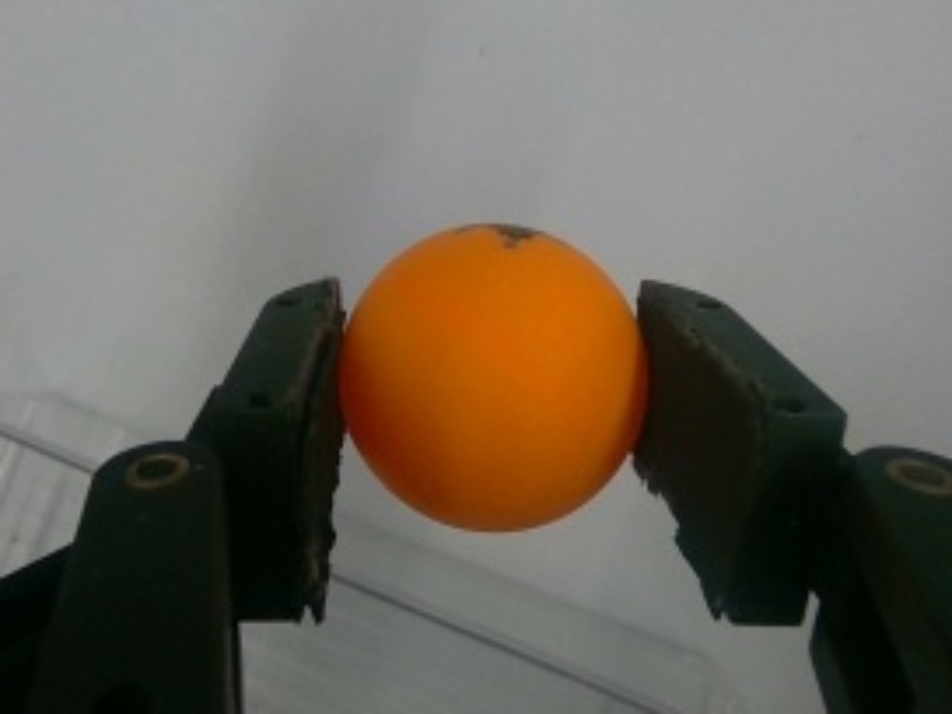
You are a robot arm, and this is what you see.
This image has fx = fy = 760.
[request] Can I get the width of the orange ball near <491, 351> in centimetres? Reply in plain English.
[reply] Just about 3.4 centimeters.
